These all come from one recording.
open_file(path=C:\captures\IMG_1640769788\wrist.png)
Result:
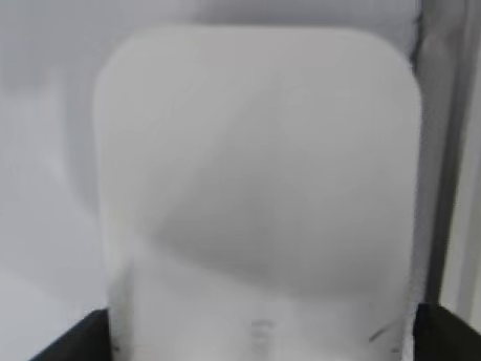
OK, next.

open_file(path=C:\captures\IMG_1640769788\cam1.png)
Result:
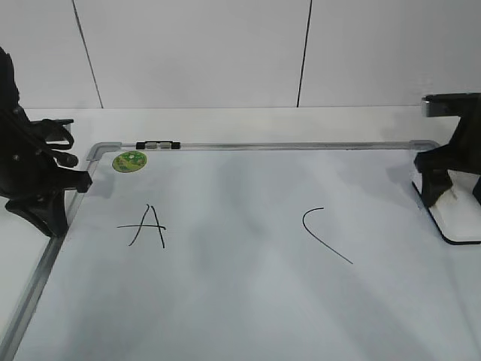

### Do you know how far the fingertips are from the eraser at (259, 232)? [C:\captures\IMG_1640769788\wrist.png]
approx. 3.2 cm

